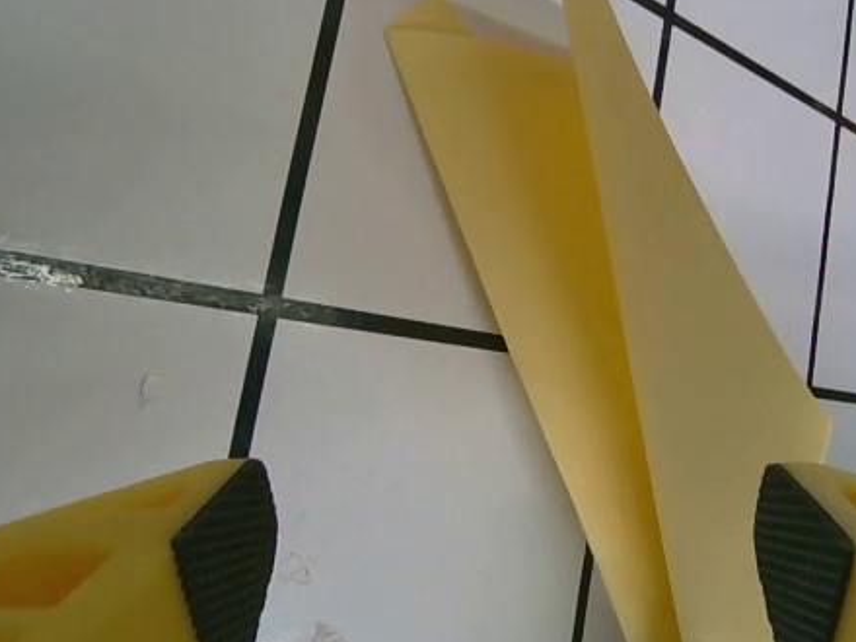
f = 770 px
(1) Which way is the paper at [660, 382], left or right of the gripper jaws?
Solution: right
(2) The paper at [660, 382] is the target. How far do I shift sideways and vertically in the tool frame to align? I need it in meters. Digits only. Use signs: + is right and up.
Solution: 0.032, -0.032
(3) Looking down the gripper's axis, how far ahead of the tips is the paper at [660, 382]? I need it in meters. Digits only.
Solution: 0.063
